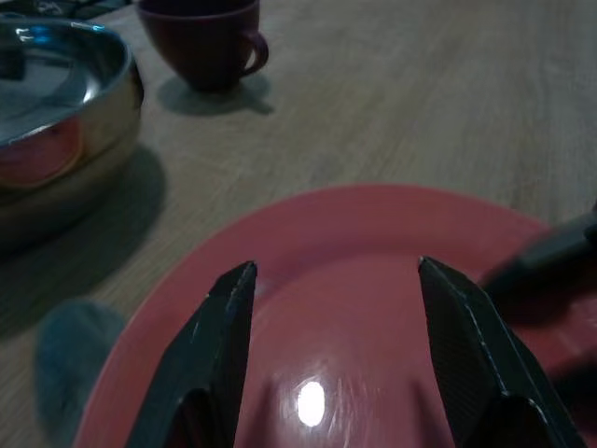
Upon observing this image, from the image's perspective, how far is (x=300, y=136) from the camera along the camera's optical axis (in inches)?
10.74

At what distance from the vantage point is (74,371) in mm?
138

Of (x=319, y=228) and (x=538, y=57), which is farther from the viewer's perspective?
(x=538, y=57)

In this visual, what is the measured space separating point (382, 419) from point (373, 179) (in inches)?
5.66

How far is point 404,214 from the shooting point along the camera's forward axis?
19.1 cm

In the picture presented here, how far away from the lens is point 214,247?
17.2cm

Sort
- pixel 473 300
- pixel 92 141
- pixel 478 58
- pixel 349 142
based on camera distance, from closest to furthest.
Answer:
pixel 473 300 < pixel 92 141 < pixel 349 142 < pixel 478 58

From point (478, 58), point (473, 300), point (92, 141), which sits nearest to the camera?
point (473, 300)

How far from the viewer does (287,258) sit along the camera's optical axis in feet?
0.577

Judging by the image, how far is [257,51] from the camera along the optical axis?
0.278 meters

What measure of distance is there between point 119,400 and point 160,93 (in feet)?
0.853

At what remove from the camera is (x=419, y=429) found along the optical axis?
128 millimetres

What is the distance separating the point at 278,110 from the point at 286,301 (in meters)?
0.181

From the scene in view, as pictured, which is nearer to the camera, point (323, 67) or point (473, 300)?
point (473, 300)

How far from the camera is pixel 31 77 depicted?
0.236 metres

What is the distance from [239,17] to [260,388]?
0.238 m

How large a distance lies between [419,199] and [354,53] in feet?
0.804

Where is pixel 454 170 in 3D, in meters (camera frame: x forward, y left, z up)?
(0.245, -0.098, 0.034)

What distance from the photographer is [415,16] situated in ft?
1.523

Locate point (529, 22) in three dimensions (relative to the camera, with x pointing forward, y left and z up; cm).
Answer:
(45.2, -27.0, 23.9)

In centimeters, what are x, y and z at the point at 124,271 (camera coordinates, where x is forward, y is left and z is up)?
(18.3, 8.6, -2.3)

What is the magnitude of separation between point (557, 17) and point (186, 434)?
592 millimetres
